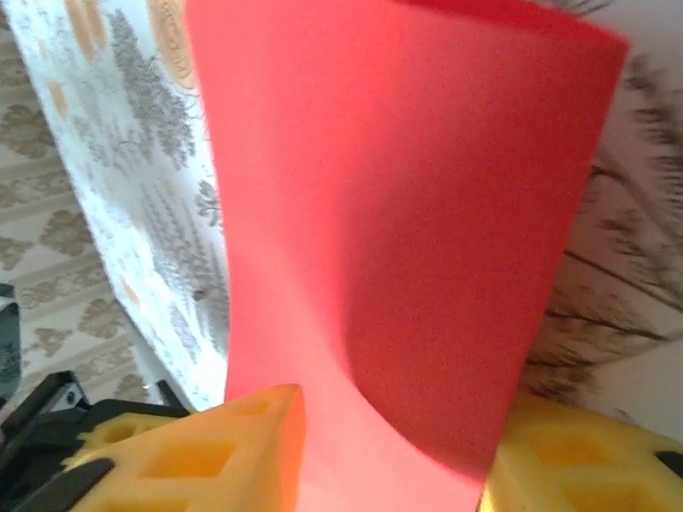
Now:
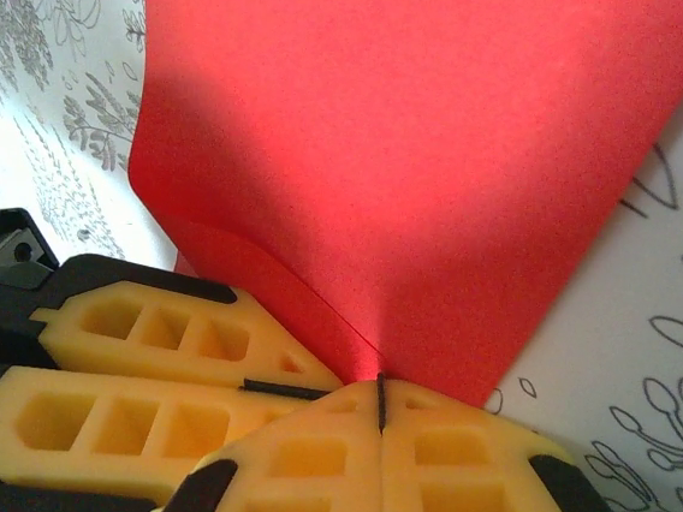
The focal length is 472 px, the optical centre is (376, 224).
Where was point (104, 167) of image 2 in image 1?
hidden
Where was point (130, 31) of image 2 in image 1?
hidden
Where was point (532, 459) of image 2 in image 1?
on the gripper
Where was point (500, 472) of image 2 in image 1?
on the gripper
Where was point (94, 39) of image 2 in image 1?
hidden
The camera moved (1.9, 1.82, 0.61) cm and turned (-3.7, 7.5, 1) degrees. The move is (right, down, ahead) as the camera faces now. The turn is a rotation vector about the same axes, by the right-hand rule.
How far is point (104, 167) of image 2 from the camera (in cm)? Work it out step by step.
In image 1: hidden, so can't triangulate
Depth ≈ 16.7 cm
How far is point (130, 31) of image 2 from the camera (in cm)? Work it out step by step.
In image 1: hidden, so can't triangulate
Depth ≈ 10.9 cm
